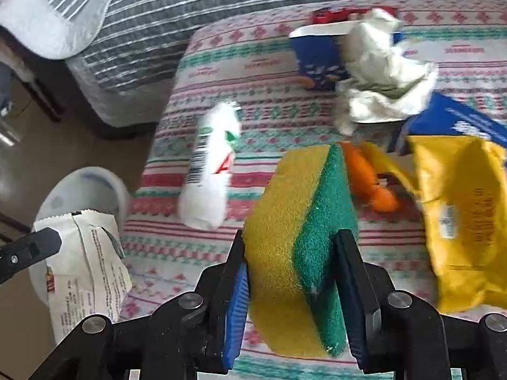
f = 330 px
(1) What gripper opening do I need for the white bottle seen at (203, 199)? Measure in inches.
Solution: About 1.3 in
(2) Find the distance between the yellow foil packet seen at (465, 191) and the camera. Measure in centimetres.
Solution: About 19.5 cm
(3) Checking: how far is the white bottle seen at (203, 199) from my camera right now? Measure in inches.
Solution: About 9.3 in
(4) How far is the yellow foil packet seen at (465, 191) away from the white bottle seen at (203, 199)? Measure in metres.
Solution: About 0.186 m
